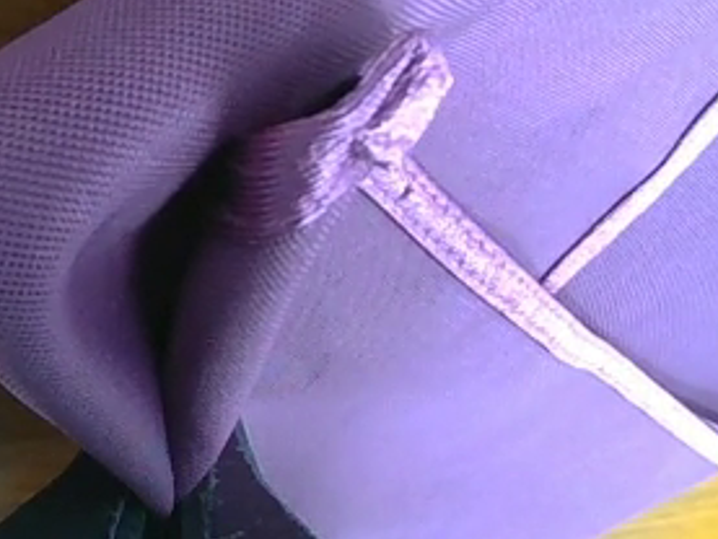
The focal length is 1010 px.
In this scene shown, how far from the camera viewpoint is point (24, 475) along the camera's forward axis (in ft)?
0.476

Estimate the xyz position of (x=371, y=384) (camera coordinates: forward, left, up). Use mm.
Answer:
(173, -2, -19)

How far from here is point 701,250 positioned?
0.216 m

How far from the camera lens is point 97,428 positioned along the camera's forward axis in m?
0.105

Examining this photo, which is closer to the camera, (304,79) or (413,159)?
(304,79)

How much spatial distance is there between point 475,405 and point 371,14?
117 mm

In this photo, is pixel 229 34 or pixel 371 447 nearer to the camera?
pixel 229 34

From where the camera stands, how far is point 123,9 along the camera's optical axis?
0.089m

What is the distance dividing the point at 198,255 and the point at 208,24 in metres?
0.032

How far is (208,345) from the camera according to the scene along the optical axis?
11.6 cm

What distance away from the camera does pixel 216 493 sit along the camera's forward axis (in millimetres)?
100

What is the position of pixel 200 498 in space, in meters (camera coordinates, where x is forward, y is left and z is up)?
(0.099, 0.016, -0.022)

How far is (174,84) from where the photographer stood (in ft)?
0.297

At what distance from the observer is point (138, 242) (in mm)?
106

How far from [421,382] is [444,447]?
32 mm

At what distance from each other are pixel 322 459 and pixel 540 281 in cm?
5.0

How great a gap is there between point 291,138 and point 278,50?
0.010 meters

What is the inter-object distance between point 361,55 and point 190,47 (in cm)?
2.1

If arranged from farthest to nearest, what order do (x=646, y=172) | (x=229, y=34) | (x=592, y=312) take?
1. (x=592, y=312)
2. (x=646, y=172)
3. (x=229, y=34)

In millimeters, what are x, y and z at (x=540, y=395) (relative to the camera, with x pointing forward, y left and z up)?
(218, -37, -26)

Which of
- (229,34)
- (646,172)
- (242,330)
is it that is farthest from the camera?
(646,172)

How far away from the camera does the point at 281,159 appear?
0.104m

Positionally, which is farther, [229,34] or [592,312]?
[592,312]
